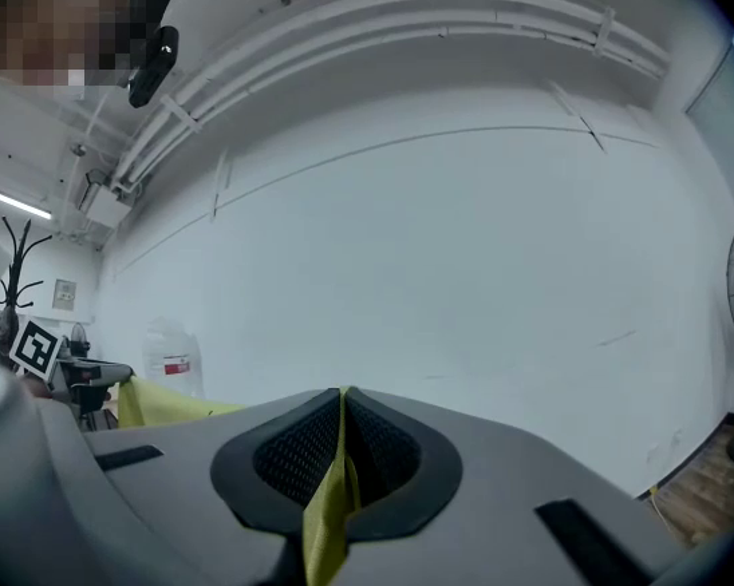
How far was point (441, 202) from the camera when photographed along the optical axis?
2.532 feet

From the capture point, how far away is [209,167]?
1.247 meters

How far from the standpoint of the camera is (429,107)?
2.860ft

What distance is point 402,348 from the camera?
0.720 meters

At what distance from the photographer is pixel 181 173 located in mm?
1403

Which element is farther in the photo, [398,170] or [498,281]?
[398,170]

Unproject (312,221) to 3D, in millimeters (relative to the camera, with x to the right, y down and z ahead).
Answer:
(-252, -337, 894)

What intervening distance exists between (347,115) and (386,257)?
0.978m

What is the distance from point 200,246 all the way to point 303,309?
95.2cm

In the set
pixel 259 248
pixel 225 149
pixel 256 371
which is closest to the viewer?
pixel 256 371

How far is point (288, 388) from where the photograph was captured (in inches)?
31.03

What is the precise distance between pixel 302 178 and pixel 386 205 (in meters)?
0.509

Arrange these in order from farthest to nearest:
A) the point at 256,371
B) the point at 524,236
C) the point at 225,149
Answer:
the point at 225,149 → the point at 256,371 → the point at 524,236

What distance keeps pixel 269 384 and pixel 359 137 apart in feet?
4.363

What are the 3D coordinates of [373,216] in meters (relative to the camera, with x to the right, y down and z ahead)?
(0.028, -0.328, 0.830)

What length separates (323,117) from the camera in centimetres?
103.1

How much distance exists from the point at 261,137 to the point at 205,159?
713mm

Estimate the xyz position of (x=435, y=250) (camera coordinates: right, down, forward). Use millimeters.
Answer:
(264, -160, 748)

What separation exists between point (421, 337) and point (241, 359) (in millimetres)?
837

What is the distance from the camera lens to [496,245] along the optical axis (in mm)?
699

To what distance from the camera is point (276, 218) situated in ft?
3.118

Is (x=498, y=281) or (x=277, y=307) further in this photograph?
(x=277, y=307)

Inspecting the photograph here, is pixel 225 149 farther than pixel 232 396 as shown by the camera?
Yes
